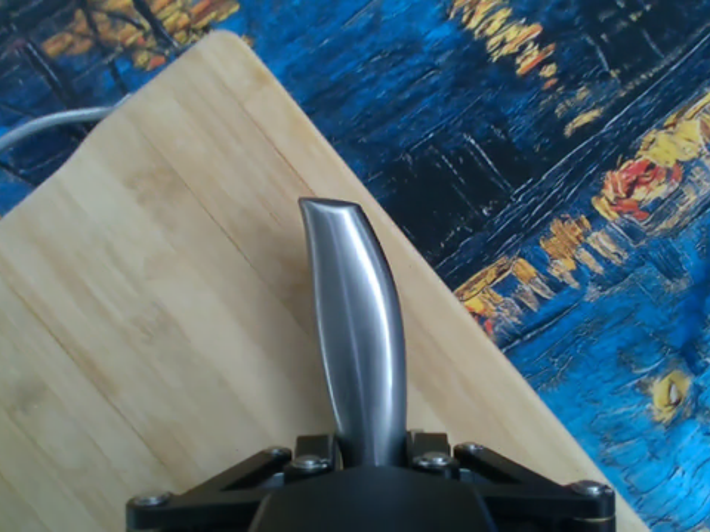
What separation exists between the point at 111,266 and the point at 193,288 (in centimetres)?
3.6

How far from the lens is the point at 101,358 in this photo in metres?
0.292

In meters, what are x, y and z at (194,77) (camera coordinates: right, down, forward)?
(-0.068, -0.080, 0.286)

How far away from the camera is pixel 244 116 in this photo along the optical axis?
0.933ft

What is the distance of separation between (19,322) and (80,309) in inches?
1.05

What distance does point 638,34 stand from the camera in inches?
11.25

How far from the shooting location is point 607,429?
291 millimetres

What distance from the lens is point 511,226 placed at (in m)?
0.293

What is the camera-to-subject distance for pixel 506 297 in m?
0.294

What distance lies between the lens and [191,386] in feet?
0.951

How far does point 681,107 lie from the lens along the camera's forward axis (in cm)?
28.4

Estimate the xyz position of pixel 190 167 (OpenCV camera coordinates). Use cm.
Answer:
(-7.0, -4.2, 28.6)

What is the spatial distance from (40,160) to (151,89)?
6.2 cm

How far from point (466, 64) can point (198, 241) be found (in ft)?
0.457

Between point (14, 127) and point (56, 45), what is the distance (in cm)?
4.1

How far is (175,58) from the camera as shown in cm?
30.0

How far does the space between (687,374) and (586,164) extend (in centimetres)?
10.2

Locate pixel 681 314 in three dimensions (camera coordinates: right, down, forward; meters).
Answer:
(0.142, 0.021, 0.287)
